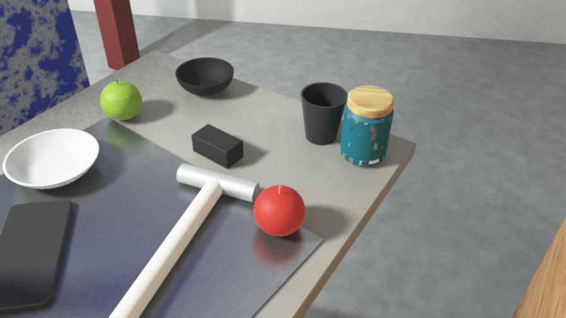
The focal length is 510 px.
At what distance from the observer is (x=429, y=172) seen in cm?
201.3

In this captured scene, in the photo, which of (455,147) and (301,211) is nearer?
(301,211)

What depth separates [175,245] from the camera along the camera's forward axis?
1.906 ft

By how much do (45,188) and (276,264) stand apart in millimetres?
336

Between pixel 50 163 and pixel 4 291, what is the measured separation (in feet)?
0.719

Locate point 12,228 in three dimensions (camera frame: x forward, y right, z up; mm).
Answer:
(617, -330, -84)

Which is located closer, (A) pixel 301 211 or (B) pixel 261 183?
(A) pixel 301 211

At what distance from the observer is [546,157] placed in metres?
2.098

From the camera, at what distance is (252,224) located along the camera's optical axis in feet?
2.096

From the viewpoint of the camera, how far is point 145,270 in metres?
0.551

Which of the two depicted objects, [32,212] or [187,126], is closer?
[32,212]

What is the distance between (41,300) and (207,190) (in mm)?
223

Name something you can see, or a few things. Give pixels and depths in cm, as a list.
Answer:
- hammer (182, 232): 59.5 cm
- box (217, 146): 71.4 cm
- bowl (204, 76): 90.5 cm
- cup (323, 117): 72.7 cm

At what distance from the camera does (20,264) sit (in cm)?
57.6

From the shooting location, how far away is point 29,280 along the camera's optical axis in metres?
0.559

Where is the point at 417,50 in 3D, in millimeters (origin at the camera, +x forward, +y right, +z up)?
(2803, 743, 603)

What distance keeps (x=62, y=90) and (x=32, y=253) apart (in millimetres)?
656

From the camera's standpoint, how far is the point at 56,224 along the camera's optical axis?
623 mm
